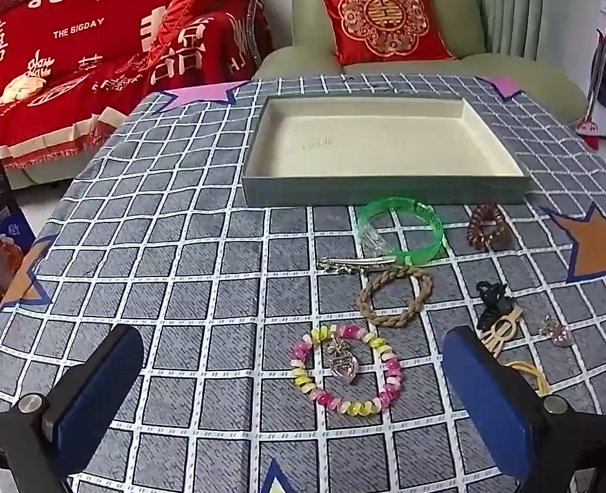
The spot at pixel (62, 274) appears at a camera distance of 29 cm.
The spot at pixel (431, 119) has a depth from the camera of 47 cm.
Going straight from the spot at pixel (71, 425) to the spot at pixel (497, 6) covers 164 cm.
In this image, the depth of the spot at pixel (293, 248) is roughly 30 cm.
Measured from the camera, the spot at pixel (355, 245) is 30 cm away.
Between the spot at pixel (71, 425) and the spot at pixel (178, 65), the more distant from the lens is the spot at pixel (178, 65).
